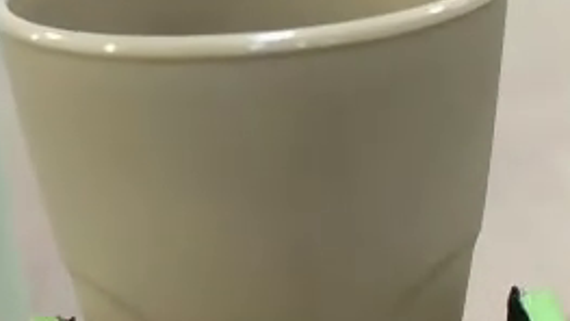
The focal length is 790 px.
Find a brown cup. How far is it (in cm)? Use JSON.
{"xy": [256, 105], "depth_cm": 9.4}
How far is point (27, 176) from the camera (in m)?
0.427
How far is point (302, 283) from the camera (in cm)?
10.6
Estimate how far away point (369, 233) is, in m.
0.105
